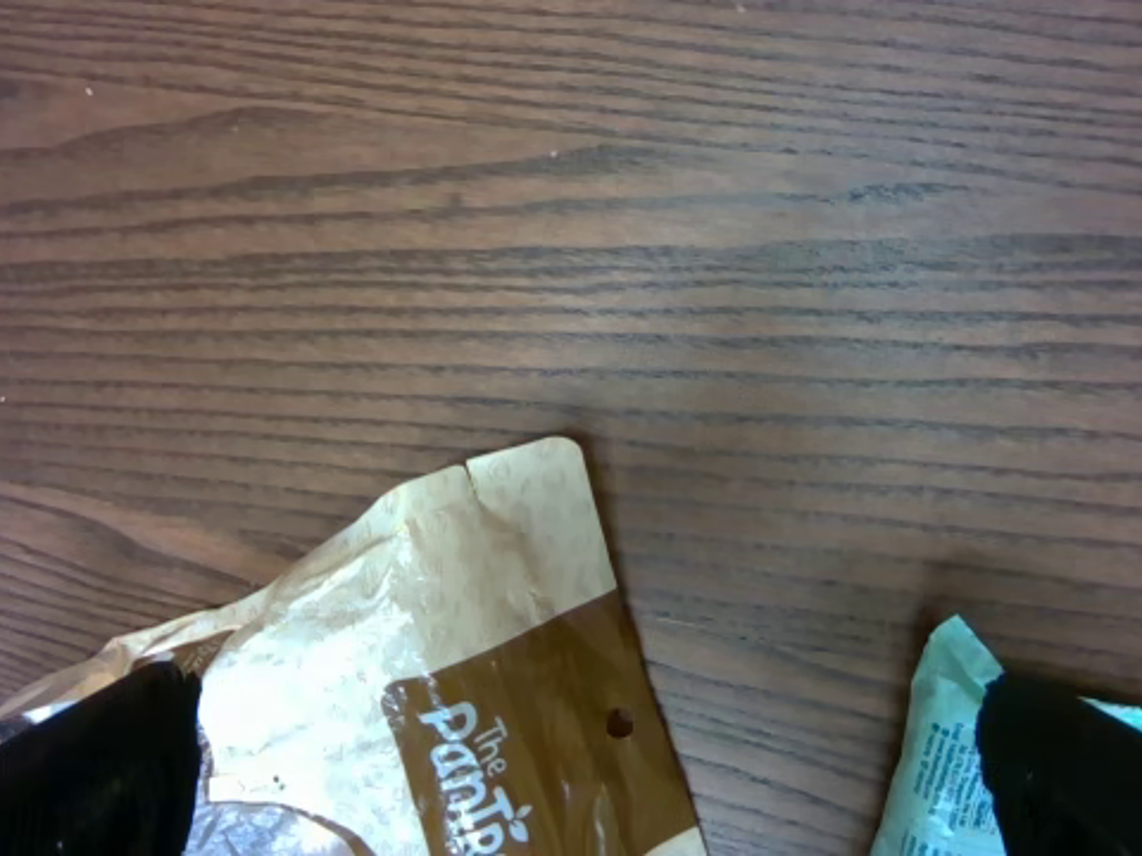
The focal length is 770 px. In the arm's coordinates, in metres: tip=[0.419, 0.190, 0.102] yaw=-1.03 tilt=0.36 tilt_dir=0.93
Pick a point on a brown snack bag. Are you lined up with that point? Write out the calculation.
Brown snack bag: pixel (431, 716)
Where the gripper would land: (673, 522)
Offset right in the picture ≈ -0.054 m
Offset up in the picture ≈ -0.041 m
Picture right, in the arm's axes = (cos(yaw), sin(yaw)) = (cos(-1.03), sin(-1.03)) = (0.515, -0.857)
Picture up, in the arm's axes = (-sin(yaw), cos(yaw)) = (0.857, 0.515)
Move = offset right × picture right + offset up × picture up = -0.054 × (0.515, -0.857) + (-0.041) × (0.857, 0.515) = (-0.063, 0.025) m
Target = tip + move = (0.419, 0.190) + (-0.063, 0.025) = (0.356, 0.215) m
Distance to move = √((-0.063)² + 0.025²) = 0.068 m
Lined up (within 0.02 m)? 0.068 ≥ 0.02, so no
